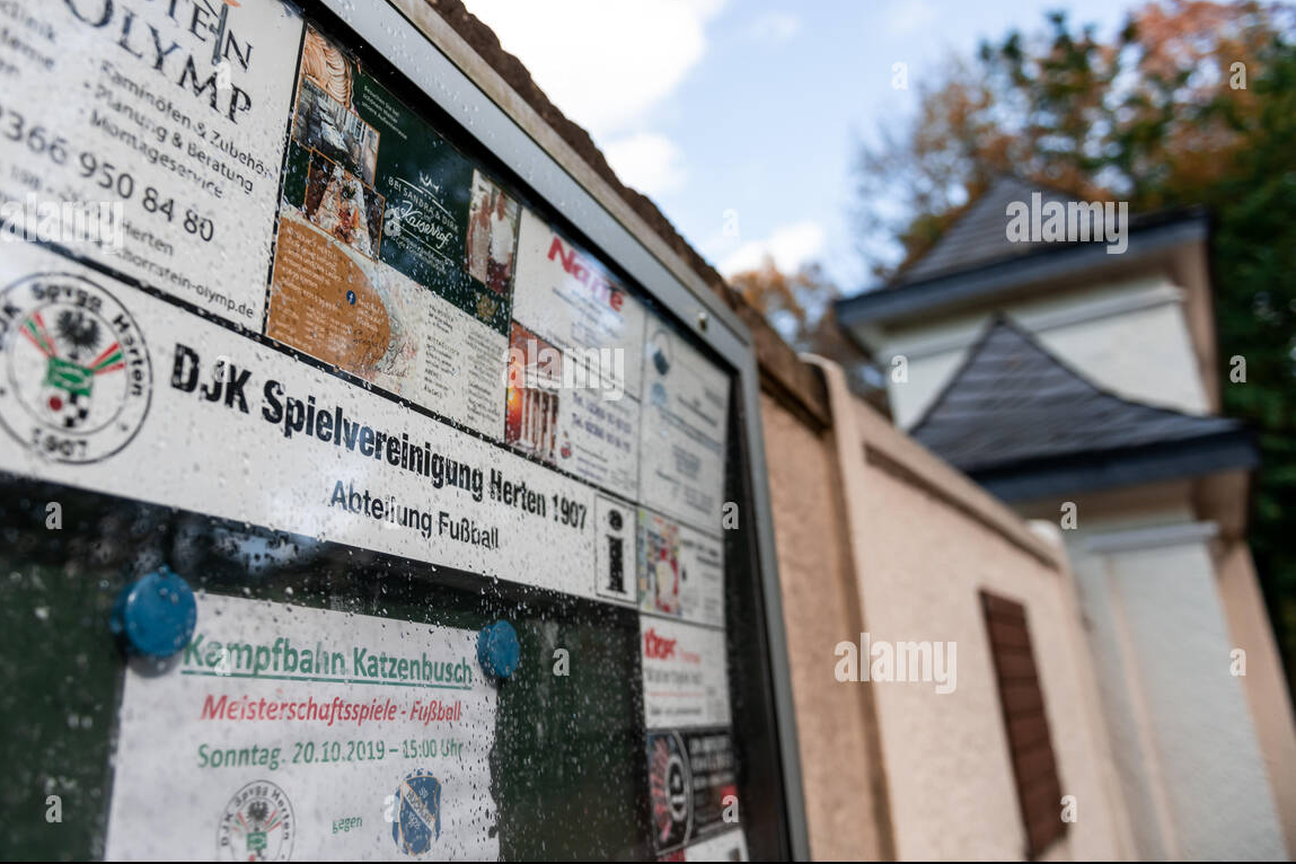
Comparing pixel column 505, row 608 and pixel column 128, row 623, the more distant object is pixel column 505, row 608.
Measured point to point, the blue magnet at column 156, row 615 and the white poster at column 305, row 742 are 10 cm apart.
The direct distance between pixel column 243, row 333 and pixel column 423, row 263 works out to 15 cm.
From pixel column 505, row 608 to pixel column 128, row 623 it is 25 cm.
